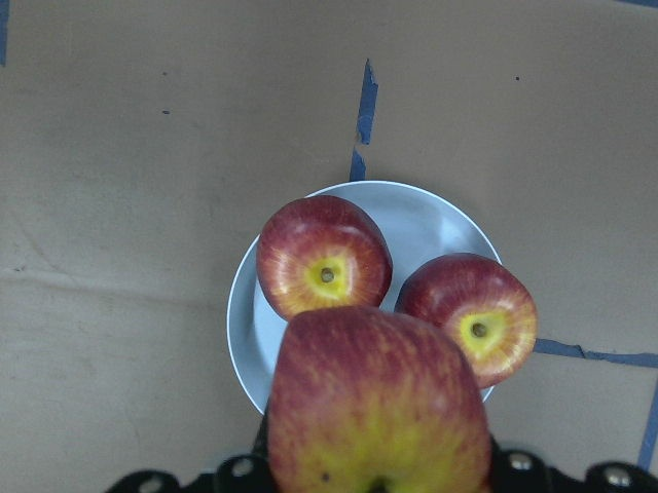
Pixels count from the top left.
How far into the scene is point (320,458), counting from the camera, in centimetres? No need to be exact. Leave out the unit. 10
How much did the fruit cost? Can't tell from the photo
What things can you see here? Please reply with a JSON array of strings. ["apple", "apple", "apple", "white plate", "blue tape", "black gripper", "brown work surface"]
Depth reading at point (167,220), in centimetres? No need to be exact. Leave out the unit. 31
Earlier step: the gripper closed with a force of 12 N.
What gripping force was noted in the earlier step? 12 N
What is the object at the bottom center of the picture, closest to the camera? A red and yellow apple
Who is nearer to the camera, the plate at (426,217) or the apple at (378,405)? apple
